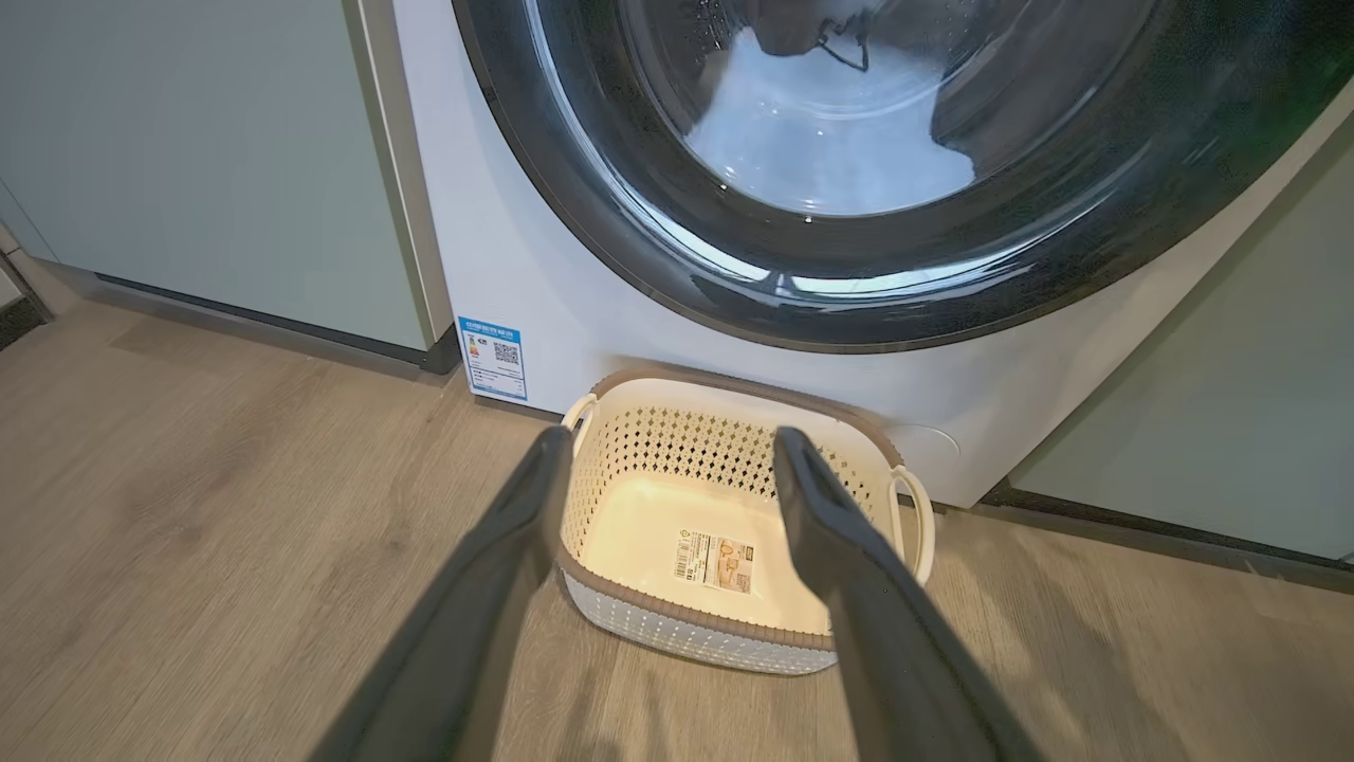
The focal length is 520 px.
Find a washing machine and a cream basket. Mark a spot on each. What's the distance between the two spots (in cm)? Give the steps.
Washing machine: pixel (876, 204), depth ≈ 36.1 cm
Cream basket: pixel (674, 479), depth ≈ 58.1 cm
Difference across the image ≈ 27.7 cm
Depth difference = 58.1 − 36.1 = 22.0 cm
Straight-line distance = √(difference across the image² + depth difference²) = √(27.7² + 22.0²) = 35.4 cm
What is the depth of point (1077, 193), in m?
0.304
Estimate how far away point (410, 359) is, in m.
0.636
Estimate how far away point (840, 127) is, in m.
0.350
